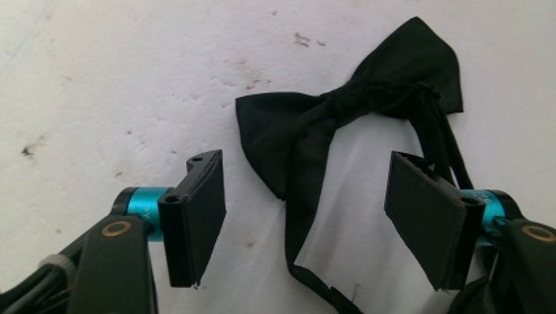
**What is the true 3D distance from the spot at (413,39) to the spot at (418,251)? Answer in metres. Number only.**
0.103

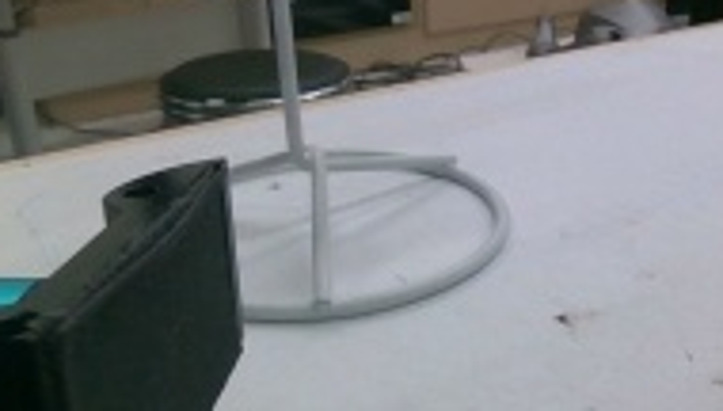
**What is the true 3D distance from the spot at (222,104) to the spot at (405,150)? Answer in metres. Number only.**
0.938

